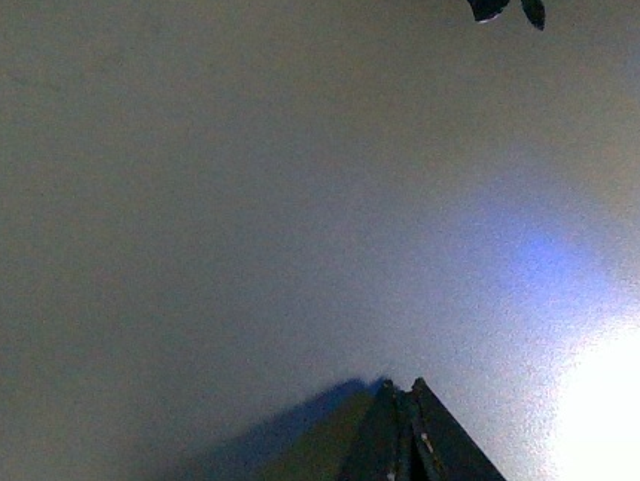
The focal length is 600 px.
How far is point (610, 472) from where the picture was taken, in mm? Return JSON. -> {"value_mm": 104}
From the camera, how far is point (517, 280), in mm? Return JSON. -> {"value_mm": 108}
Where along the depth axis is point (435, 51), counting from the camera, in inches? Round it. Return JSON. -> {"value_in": 4}
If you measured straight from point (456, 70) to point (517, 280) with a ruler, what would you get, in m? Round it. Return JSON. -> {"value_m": 0.04}
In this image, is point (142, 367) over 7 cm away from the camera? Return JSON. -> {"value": true}
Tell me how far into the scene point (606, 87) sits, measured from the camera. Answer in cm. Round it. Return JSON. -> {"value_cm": 12}
